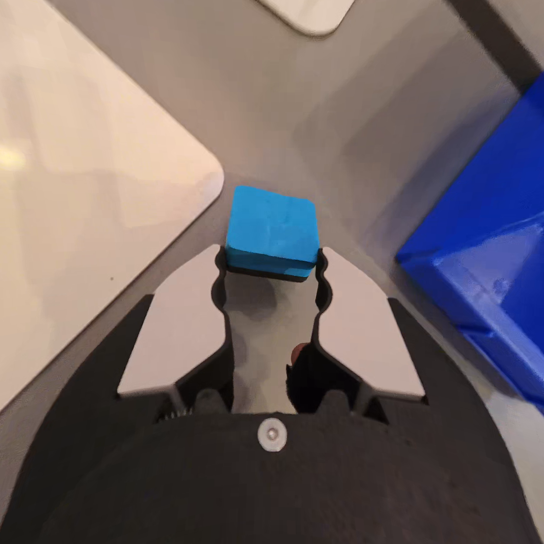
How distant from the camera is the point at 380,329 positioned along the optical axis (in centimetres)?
8.0

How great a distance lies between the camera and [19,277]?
135 mm

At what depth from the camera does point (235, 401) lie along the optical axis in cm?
15.8

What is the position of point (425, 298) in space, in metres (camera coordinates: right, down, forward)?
(0.122, 0.020, 0.194)

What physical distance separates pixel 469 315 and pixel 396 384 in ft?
0.418

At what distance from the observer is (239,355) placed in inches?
6.29

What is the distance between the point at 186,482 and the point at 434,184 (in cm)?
24.7

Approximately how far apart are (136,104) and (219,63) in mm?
65

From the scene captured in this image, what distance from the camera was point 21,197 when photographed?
5.40 inches

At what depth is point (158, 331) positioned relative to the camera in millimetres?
77

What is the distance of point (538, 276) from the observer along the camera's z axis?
22.2 centimetres

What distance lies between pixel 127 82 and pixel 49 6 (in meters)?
0.061

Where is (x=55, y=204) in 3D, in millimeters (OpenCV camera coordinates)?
(-125, -39, 141)

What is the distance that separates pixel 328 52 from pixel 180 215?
17.6 cm

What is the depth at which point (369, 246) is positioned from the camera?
18.6cm

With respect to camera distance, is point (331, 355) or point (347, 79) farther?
point (347, 79)

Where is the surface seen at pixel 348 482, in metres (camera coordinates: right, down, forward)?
(0.014, 0.037, 0.045)

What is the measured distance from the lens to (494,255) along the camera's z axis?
0.212 metres

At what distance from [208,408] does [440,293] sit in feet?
0.536

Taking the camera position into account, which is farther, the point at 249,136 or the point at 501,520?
the point at 249,136

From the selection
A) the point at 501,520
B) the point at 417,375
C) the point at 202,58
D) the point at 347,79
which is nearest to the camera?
the point at 501,520

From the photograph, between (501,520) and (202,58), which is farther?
(202,58)

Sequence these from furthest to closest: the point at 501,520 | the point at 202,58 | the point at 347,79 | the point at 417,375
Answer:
the point at 347,79 > the point at 202,58 > the point at 417,375 > the point at 501,520
